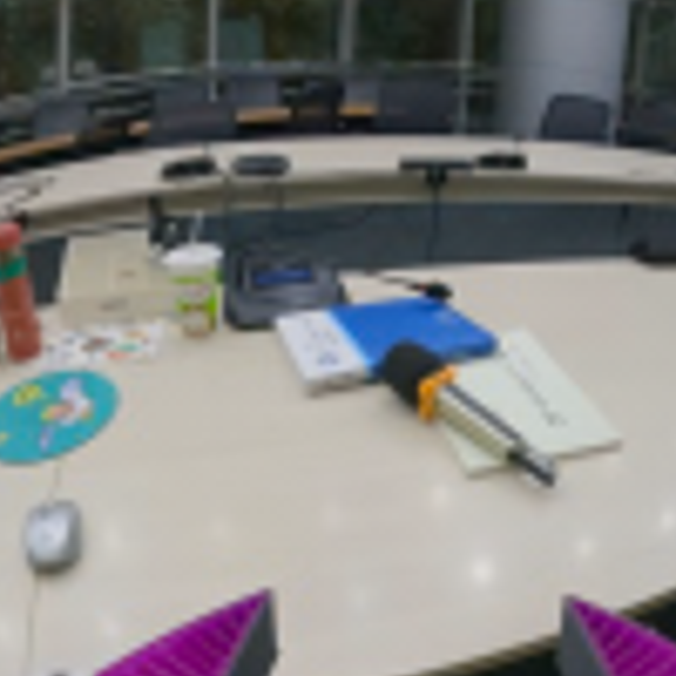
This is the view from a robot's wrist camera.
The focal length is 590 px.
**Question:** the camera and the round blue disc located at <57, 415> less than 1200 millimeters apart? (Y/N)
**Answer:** Y

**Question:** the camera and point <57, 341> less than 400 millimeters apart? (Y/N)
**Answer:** N

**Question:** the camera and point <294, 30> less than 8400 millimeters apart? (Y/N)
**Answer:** Y

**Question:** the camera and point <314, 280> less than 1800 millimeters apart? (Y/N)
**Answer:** Y

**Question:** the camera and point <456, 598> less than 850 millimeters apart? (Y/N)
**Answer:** Y

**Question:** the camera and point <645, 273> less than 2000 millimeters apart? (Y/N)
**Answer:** Y

